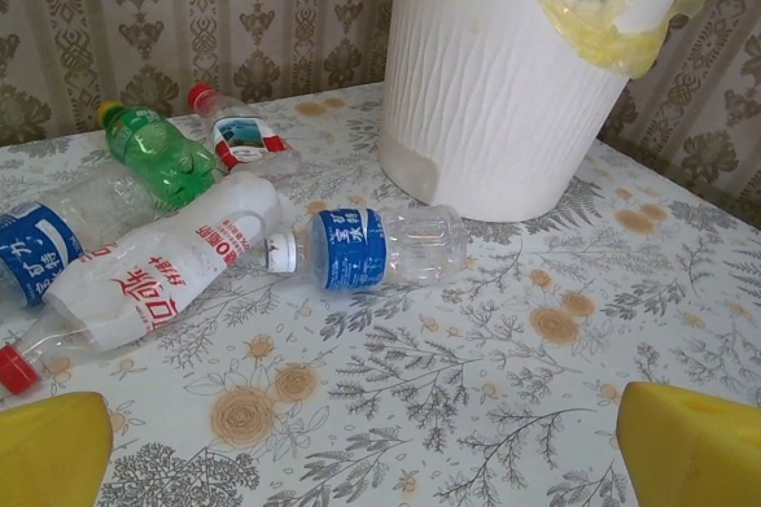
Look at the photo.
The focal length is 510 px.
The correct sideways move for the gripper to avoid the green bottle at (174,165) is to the right.
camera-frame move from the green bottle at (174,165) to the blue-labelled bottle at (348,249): 15.4 centimetres to the right, 7.2 centimetres down and 6.5 centimetres back
